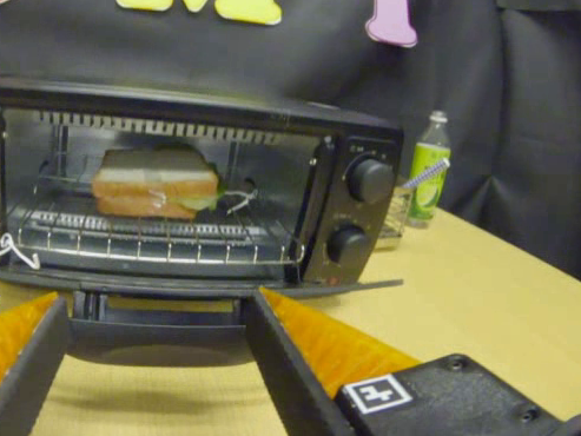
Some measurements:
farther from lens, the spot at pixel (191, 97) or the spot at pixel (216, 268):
The spot at pixel (216, 268).
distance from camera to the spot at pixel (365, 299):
0.386 m.
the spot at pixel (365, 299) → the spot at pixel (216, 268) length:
0.166 m.
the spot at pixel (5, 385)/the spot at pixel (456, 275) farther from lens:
The spot at pixel (456, 275).
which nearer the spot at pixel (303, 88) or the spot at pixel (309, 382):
The spot at pixel (309, 382).
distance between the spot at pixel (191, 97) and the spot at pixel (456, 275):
0.422 m.
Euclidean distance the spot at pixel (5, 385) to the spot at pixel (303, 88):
0.775 m.
